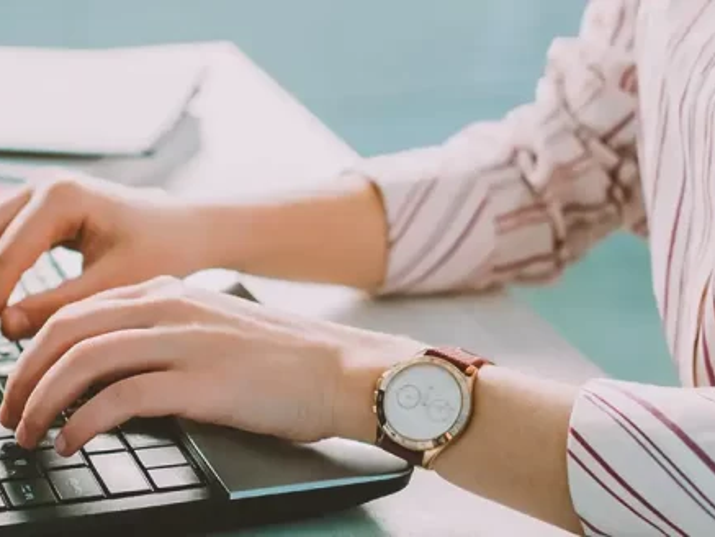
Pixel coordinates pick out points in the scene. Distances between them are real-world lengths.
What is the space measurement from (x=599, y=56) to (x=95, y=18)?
5.36ft

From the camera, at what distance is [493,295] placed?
0.93 m

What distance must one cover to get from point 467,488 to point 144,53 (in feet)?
2.45

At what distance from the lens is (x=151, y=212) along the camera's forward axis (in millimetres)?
843

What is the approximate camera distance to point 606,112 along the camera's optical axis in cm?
97

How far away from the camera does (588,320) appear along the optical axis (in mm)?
2428

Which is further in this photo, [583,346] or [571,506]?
[583,346]

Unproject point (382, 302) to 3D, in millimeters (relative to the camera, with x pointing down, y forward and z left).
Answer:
(22, 905, -16)

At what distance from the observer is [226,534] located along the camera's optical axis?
1.93 feet

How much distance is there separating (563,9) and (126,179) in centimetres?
204

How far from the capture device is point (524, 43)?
2945 mm

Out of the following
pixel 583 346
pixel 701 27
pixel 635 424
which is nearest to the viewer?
pixel 635 424

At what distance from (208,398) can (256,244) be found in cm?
27

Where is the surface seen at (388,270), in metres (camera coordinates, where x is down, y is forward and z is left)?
(0.00, 0.90, -0.02)

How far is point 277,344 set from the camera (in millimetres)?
652

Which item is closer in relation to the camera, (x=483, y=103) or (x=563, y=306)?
(x=563, y=306)

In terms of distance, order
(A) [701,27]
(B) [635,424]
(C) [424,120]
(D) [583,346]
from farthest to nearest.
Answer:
(C) [424,120] → (D) [583,346] → (A) [701,27] → (B) [635,424]

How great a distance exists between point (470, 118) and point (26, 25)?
974 mm

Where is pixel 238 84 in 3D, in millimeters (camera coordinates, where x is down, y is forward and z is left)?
(-170, 1261, 110)

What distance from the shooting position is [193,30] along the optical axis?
100 inches

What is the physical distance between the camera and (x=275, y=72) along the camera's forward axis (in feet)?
8.88

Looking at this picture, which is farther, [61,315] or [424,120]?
[424,120]

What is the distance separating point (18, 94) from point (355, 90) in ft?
5.57
